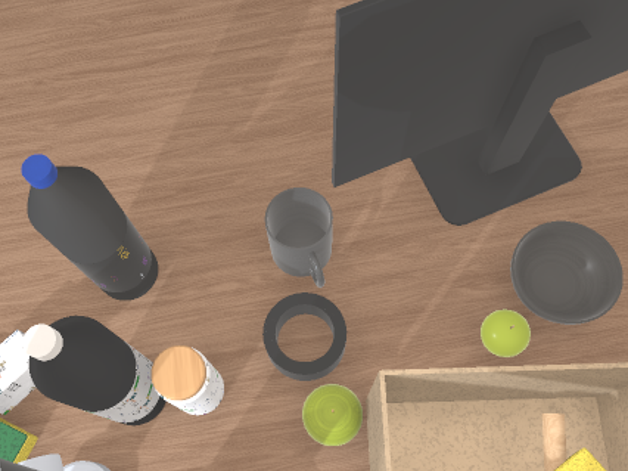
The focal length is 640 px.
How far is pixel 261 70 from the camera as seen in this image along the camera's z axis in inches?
40.71

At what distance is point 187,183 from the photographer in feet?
3.153

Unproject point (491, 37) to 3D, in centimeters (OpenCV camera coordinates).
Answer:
(17.9, -19.9, 67.1)

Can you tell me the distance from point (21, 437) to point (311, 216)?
0.478m

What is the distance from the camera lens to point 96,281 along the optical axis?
2.682ft

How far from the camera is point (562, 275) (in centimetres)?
89.4

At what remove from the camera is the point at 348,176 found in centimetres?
82.1

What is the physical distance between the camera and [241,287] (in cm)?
89.9

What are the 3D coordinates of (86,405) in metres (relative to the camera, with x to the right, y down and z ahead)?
(-0.233, 0.173, 0.640)

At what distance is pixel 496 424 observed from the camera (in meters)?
0.821

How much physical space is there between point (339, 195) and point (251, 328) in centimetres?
23.5

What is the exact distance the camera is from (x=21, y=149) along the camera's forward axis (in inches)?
38.89
